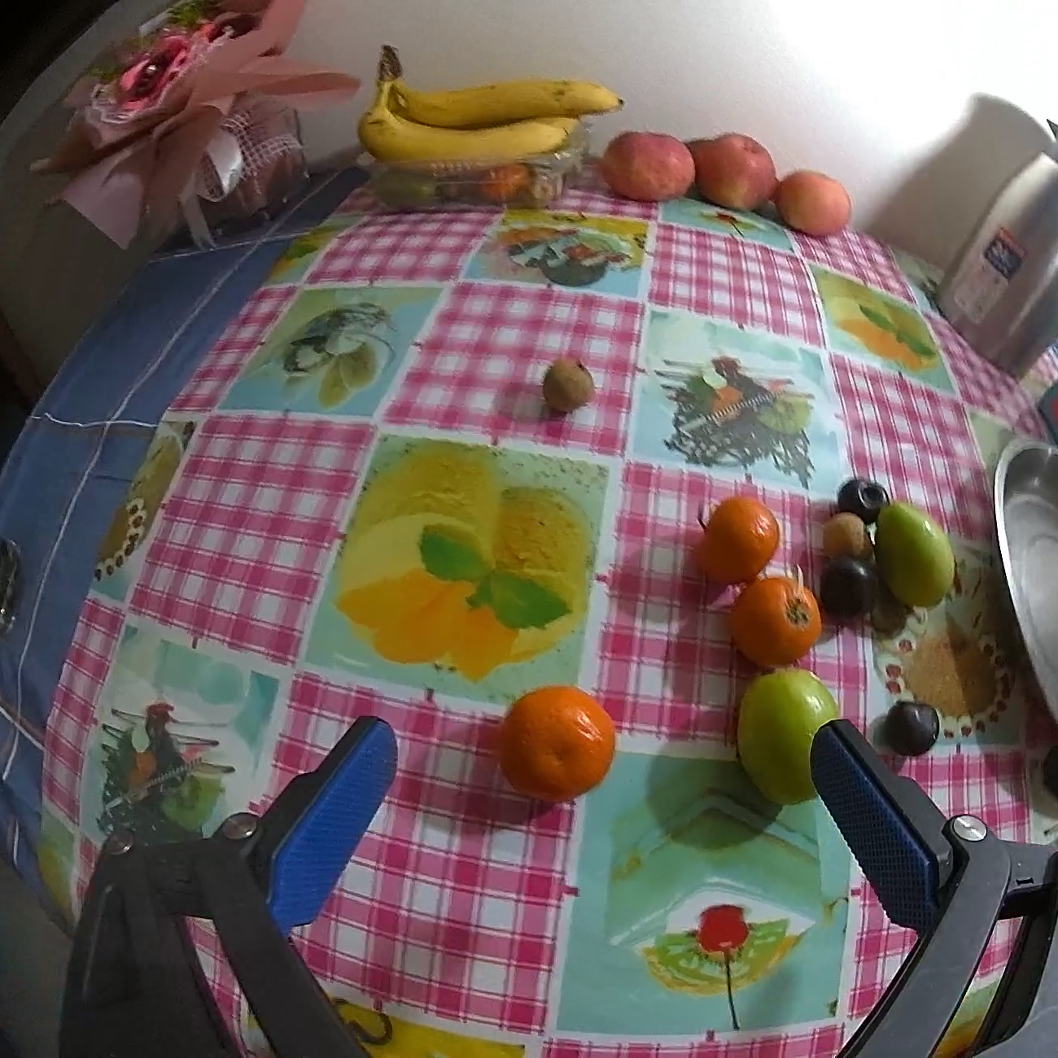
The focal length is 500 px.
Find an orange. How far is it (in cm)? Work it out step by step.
Pixel: (557, 736)
Endpoints: (497, 743), (614, 743)
Apparent span = 614 − 497 = 117 px
True span ≈ 3.8 cm
Depth = focal length × true span / apparent span = 500 × 3.8 / 117 = 16.2 cm
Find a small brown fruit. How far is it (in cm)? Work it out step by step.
Pixel: (566, 387)
Endpoints: (543, 395), (589, 372)
Apparent span = √((589 − 543)² + (395 − 372)²) = 51 px
True span ≈ 2.4 cm
Depth = focal length × true span / apparent span = 500 × 2.4 / 51 = 23.5 cm
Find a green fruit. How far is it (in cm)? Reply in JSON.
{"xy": [787, 703], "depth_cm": 15.9}
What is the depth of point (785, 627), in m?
0.175
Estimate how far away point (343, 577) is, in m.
0.195
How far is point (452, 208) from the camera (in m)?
0.319
